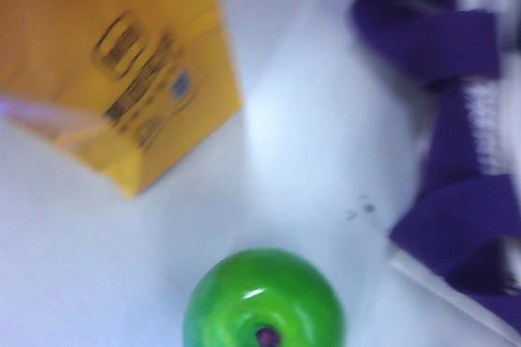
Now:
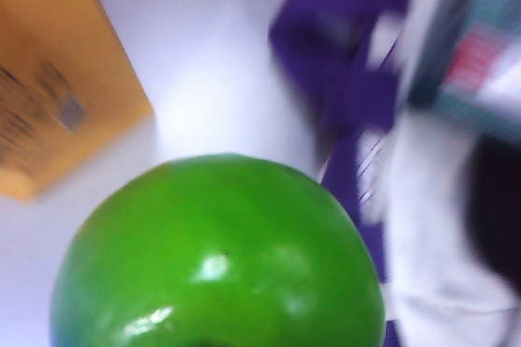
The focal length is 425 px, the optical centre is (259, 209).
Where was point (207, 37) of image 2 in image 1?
[287, 29]
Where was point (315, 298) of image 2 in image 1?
moved
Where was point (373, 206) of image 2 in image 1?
[495, 162]
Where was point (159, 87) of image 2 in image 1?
[246, 83]
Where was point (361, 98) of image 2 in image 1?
[465, 46]
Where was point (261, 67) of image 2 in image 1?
[344, 50]
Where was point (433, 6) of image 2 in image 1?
out of view
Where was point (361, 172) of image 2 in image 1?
[476, 125]
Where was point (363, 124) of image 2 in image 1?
[471, 72]
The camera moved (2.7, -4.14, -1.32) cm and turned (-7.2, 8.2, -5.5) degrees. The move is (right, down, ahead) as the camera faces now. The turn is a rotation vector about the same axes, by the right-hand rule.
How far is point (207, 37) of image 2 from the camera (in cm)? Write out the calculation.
In image 1: (287, 29)
Lens distortion: small
Corrected for the turn = (287, 29) rotated by (7.2, -8.2, 5.5) degrees = (247, -37)
Disparity in y = -37 - 37 = -74 px
Pixels from centre = -37 - 209 = -246 px
Depth = (focal length * move down - pixels from centre * move ahead) / disparity = (425 * (-4.14) - (-246) * (-1.32)) / (-74) = (-1759.5 - 324.72) / (-74) = -2084.22 / (-74) = 28.2 cm
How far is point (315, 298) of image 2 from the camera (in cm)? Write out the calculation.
In image 1: it moved, so can't triangulate
Depth ≈ 7.8 cm
